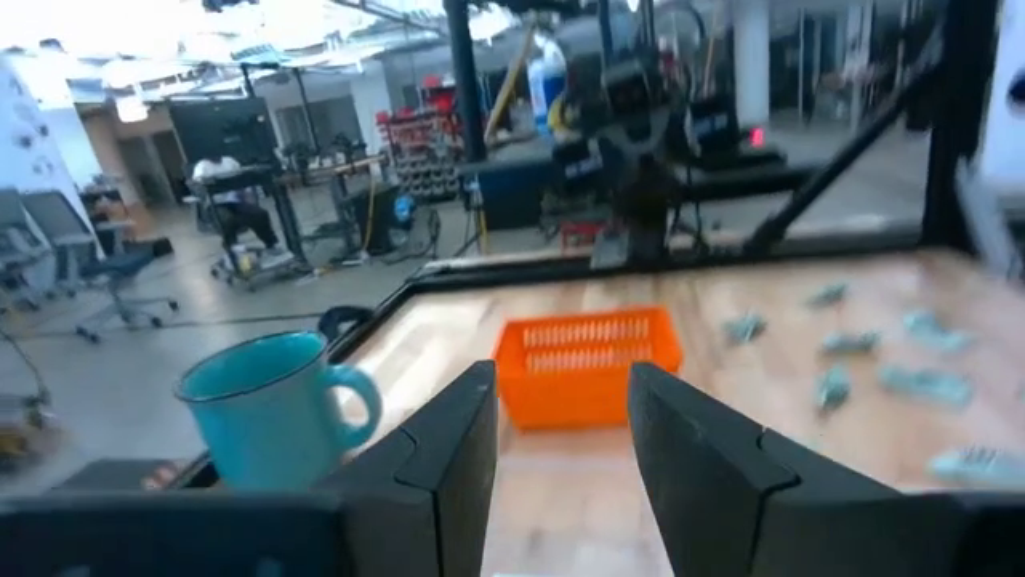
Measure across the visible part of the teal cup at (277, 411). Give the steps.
True span ≈ 11.7 cm
Opposite edges: (209, 448), (357, 369)
Span in the image = √((357 − 209)² + (448 − 369)²) = 168 px
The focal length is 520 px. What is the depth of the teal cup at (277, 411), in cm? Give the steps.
Depth = focal length × true span / span in the image = 520 × 11.7 / 168 = 36.2 cm
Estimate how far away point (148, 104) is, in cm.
351.3
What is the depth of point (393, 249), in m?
3.631
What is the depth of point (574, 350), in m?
0.420
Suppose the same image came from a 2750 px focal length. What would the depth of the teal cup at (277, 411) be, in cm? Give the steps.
Depth = focal length × true span / span in the image = 2750 × 11.7 / 168 = 191.5 cm
